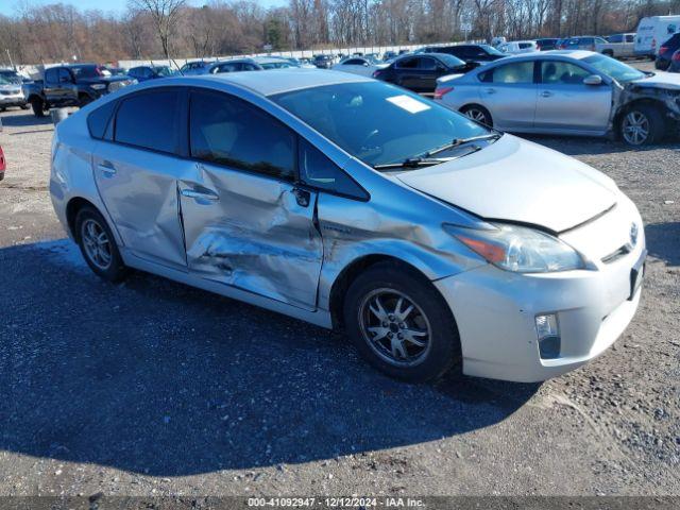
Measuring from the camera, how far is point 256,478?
2.72 m

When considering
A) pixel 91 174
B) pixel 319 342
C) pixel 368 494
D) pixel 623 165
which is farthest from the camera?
pixel 623 165

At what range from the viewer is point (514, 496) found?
2.52 m

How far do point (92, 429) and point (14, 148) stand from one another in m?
13.8

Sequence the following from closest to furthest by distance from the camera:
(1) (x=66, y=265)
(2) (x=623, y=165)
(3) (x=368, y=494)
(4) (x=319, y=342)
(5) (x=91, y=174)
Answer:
1. (3) (x=368, y=494)
2. (4) (x=319, y=342)
3. (5) (x=91, y=174)
4. (1) (x=66, y=265)
5. (2) (x=623, y=165)

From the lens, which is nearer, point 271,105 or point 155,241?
point 271,105

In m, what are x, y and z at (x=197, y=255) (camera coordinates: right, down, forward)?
(-1.00, 0.00, 4.10)

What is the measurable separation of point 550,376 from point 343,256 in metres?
1.24

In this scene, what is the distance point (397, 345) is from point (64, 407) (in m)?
1.94

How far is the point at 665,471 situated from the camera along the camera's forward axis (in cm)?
261

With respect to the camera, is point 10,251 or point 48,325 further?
point 10,251

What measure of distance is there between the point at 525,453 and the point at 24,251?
552 cm

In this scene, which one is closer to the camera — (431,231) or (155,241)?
(431,231)

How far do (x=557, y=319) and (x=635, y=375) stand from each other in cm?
91

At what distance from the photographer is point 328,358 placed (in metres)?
3.67

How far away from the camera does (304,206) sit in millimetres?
3402

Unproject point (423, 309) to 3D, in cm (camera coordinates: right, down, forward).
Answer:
(44, 29, 305)

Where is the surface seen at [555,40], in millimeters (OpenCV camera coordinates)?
(16476, -16394, 44812)

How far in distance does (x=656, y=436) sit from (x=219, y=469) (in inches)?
83.2

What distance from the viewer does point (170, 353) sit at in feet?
12.7

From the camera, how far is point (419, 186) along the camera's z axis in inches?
123

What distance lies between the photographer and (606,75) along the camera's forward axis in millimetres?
9422

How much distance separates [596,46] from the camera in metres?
37.7
